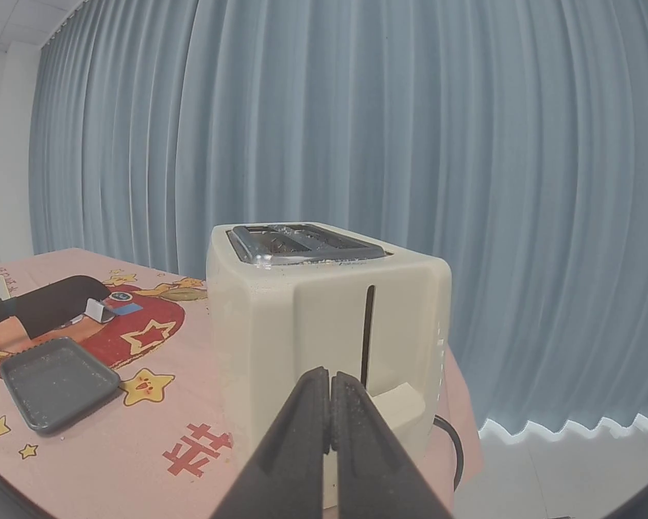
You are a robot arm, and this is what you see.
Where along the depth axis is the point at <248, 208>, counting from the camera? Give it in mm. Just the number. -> 1060
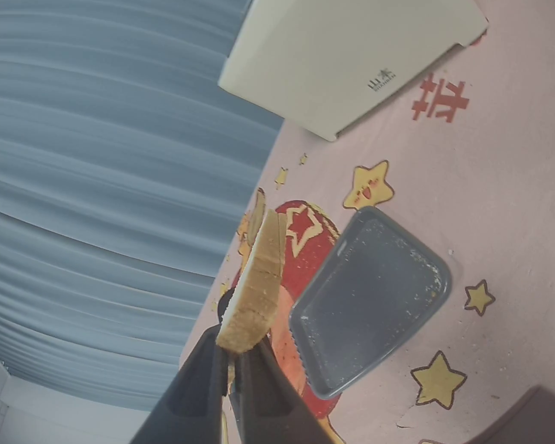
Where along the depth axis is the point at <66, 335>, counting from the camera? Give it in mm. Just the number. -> 1191
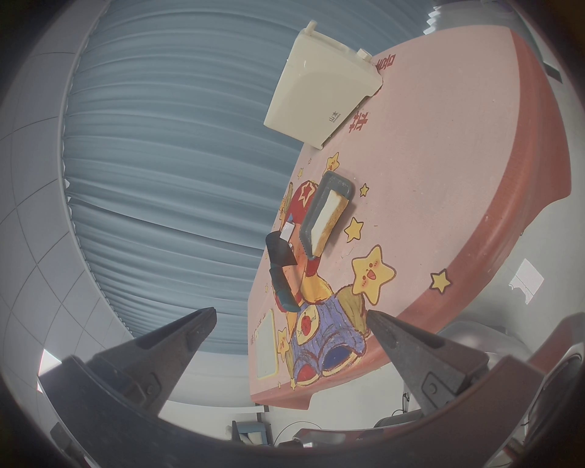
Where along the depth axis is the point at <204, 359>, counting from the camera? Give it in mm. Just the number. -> 2465
